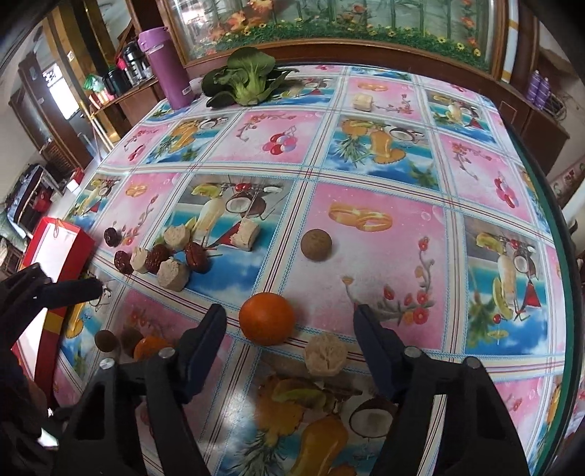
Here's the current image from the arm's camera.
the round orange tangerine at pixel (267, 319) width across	3.5 cm.
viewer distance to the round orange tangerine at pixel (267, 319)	12.5 cm.
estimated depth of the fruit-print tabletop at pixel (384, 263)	15.8 cm.
